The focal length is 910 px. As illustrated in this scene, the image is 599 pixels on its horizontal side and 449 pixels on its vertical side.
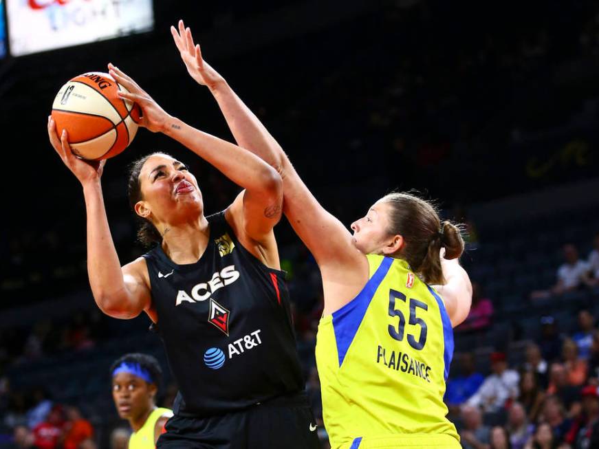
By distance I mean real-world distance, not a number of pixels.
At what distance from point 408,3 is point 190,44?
16309 mm

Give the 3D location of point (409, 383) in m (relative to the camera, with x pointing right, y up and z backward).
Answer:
(0.38, -0.55, -3.14)

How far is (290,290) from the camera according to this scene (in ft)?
47.0

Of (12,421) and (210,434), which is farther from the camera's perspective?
(12,421)

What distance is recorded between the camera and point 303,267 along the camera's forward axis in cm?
1520

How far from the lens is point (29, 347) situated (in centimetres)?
1705

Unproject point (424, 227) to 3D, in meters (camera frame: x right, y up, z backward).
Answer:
(0.47, -0.01, -3.43)

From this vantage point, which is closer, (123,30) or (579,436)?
(579,436)

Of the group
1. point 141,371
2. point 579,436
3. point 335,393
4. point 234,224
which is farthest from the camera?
point 579,436

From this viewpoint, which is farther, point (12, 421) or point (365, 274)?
point (12, 421)

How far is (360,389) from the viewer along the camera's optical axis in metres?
3.12

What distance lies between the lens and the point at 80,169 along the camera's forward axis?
11.8 feet

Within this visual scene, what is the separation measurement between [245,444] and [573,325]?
800 cm

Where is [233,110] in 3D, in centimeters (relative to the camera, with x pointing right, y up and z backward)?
(-25, 44, -348)

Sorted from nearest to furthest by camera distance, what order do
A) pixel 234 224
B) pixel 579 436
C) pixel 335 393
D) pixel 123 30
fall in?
1. pixel 335 393
2. pixel 234 224
3. pixel 579 436
4. pixel 123 30

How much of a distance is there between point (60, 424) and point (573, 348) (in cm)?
719

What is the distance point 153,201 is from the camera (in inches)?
152

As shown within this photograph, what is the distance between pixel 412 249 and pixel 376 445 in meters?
0.77

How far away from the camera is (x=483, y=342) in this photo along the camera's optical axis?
442 inches

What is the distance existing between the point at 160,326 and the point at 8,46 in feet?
37.2

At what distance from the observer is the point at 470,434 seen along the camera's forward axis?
8.93m

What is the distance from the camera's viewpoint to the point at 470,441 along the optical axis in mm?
8812

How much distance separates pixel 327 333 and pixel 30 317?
16.8 metres
